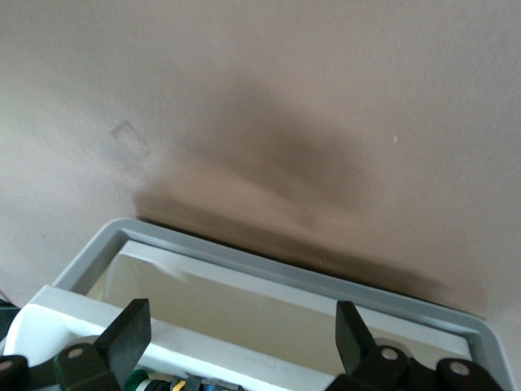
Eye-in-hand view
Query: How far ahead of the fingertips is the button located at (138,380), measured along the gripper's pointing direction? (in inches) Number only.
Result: 0.8
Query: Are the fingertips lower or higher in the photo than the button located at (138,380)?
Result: higher
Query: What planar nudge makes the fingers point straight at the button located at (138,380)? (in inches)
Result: left by 2.5, down by 1.9
